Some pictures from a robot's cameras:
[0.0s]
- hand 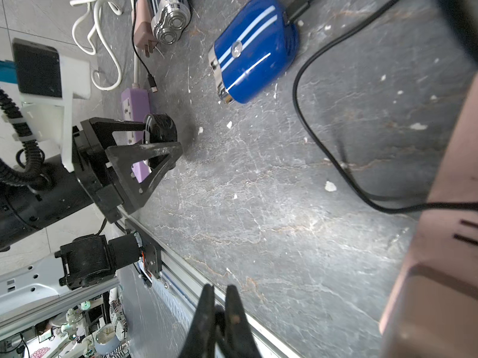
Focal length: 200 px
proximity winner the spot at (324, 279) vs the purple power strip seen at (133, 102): the spot at (324, 279)
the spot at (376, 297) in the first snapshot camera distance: 6 inches
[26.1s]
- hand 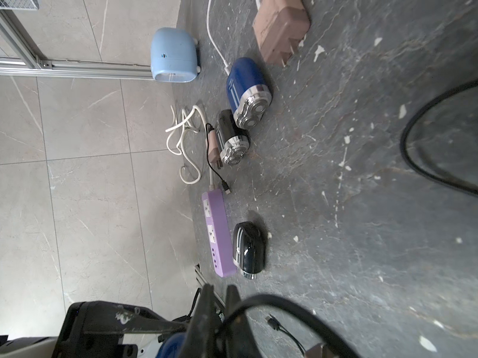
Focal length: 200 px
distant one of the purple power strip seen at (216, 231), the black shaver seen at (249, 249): the purple power strip
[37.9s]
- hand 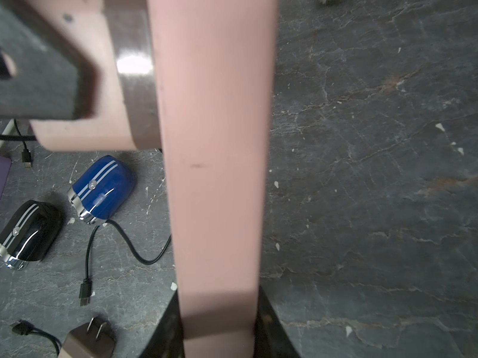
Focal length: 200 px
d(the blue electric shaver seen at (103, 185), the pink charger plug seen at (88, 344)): 5 inches
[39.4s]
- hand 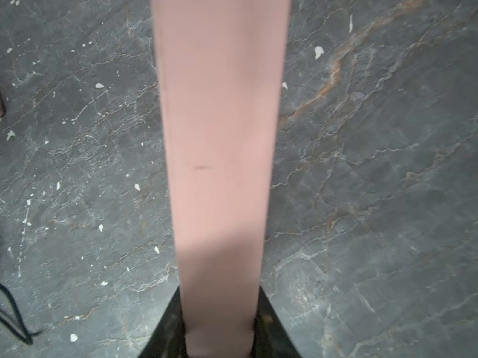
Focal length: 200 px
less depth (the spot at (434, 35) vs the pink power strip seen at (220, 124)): the pink power strip seen at (220, 124)
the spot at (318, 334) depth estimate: 7 inches
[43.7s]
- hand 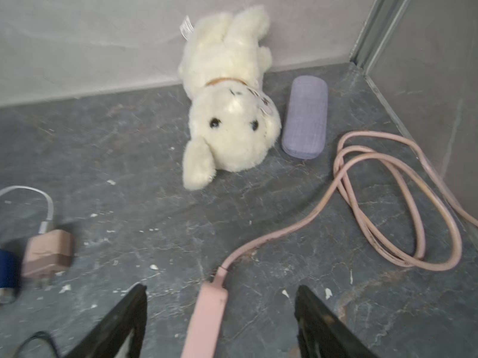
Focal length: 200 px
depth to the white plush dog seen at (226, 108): 10 inches
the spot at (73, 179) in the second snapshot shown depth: 25 inches
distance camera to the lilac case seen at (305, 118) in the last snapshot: 12 inches
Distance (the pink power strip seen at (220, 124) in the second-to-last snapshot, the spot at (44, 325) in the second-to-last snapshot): 11 inches
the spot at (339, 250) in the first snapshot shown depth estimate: 6 inches
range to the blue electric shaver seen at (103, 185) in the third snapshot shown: 8 inches
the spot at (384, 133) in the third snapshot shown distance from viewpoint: 8 inches
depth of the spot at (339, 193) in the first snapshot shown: 6 inches
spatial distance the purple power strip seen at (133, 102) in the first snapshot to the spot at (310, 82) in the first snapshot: 11 inches
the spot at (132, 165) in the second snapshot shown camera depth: 28 inches
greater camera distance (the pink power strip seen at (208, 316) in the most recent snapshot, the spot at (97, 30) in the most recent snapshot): the spot at (97, 30) in the most recent snapshot
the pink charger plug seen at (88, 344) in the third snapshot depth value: 7 inches
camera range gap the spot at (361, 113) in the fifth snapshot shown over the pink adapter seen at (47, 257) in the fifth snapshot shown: 6 inches
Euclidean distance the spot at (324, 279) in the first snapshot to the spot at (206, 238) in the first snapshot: 6 inches
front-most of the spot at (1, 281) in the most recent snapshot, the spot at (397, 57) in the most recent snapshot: the spot at (1, 281) in the most recent snapshot
